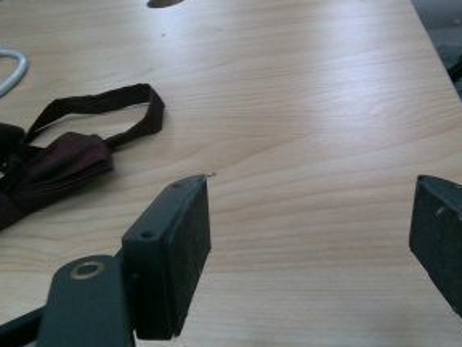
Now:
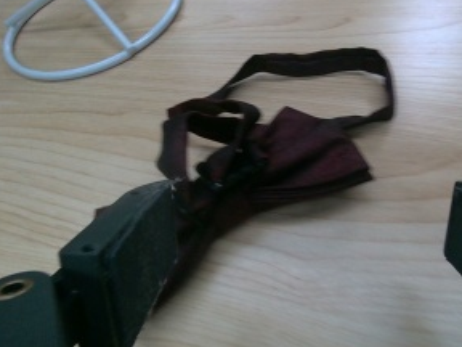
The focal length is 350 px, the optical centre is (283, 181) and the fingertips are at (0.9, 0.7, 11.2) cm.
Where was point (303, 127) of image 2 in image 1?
[72, 142]
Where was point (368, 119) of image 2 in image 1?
[132, 133]
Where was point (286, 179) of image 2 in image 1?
[47, 179]
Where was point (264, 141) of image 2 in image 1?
[39, 157]
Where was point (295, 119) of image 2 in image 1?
[68, 138]
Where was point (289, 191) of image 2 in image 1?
[43, 187]
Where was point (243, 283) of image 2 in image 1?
[0, 266]
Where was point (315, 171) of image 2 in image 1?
[70, 170]
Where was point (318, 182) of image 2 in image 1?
[66, 176]
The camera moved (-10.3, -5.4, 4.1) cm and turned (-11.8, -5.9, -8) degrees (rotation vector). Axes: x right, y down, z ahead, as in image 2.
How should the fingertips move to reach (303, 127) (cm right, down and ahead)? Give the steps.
Match in image 1: (72, 142)
Lens distortion: small
Without the rotation = (72, 142) rotated by (11.8, 5.9, 8) degrees = (121, 44)
Parallax in x = 121 - 303 = -182 px
Pixels from centre = 121 - 283 = -162 px
Depth = (focal length * move right - pixels from centre * move ahead) / parallax = (350 * (-10.3) - (-162) * 4.1) / (-182) = (-3605 - (-664.2)) / (-182) = -2940.8 / (-182) = 16.2 cm
Right of the camera = (x - centre x) * depth / focal length = (303 - 283) * 16.2 / 350 = 0.9 cm
Down from the camera = (y - centre y) * depth / focal length = (127 - 181) * 16.2 / 350 = -2.5 cm
Offset = (right, down, depth) - fingertips = (0.9, -2.5, 16.2) - (0.9, 0.7, 11.2) = (0.0, -3.2, 5.0) cm
Is that point where the fingertips would close? no
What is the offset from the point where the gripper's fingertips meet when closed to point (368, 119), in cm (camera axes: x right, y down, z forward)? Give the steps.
Match in image 1: (132, 133)
Lens distortion: small
Without the rotation = (132, 133) rotated by (11.8, 5.9, 8) degrees = (179, 41)
Parallax in x = 179 - 368 = -189 px
Pixels from centre = 179 - 283 = -104 px
Depth = (focal length * move right - pixels from centre * move ahead) / parallax = (350 * (-10.3) - (-104) * 4.1) / (-189) = (-3605 - (-426.4)) / (-189) = -3178.6 / (-189) = 16.8 cm
Right of the camera = (x - centre x) * depth / focal length = (368 - 283) * 16.8 / 350 = 4.1 cm
Down from the camera = (y - centre y) * depth / focal length = (119 - 181) * 16.8 / 350 = -3.0 cm
Offset = (right, down, depth) - fingertips = (4.1, -3.0, 16.8) - (0.9, 0.7, 11.2) = (3.2, -3.7, 5.6) cm
Is that point where the fingertips would close? no
